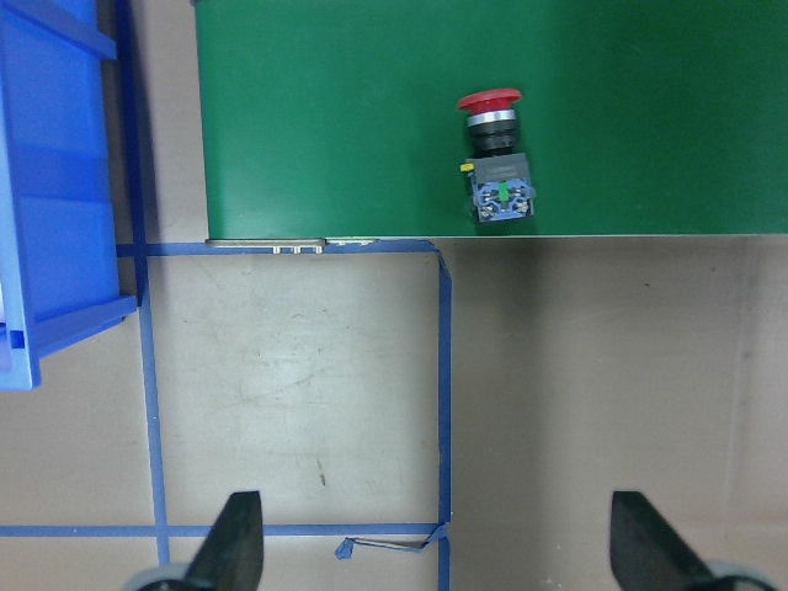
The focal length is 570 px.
Hey, is the red-capped button within 50 centimetres of your fingertips right now? -> Yes
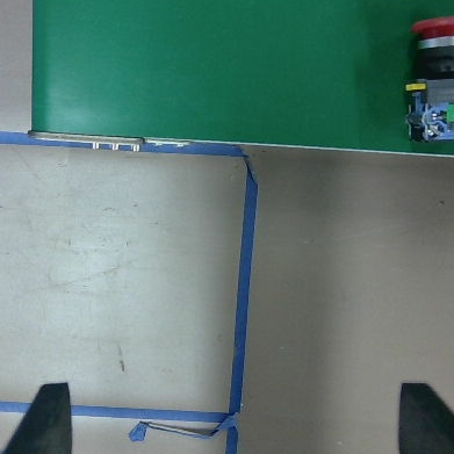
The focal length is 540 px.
Hey, is the red-capped button within 40 centimetres of your fingertips right now? -> Yes
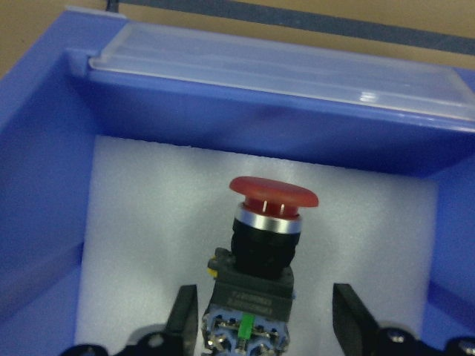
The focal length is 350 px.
Hey, is the red-capped button within 12 centimetres of your fingertips right now? -> Yes
